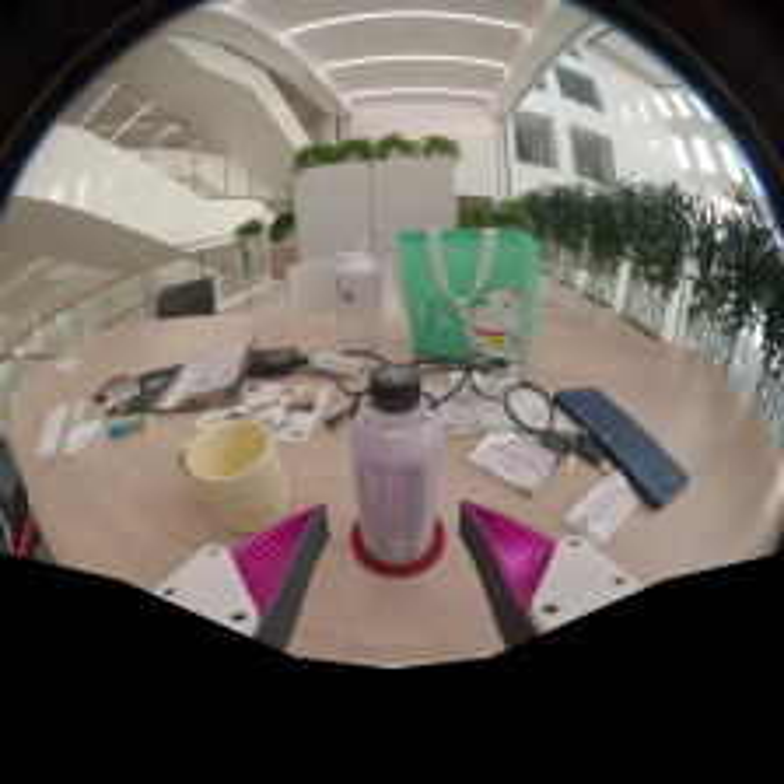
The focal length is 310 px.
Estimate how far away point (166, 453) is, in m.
0.36
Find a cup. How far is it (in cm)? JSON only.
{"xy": [250, 491], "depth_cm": 24.0}
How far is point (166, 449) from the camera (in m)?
0.36
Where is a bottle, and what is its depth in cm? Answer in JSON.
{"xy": [397, 439], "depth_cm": 17.5}
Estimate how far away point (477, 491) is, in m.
0.32
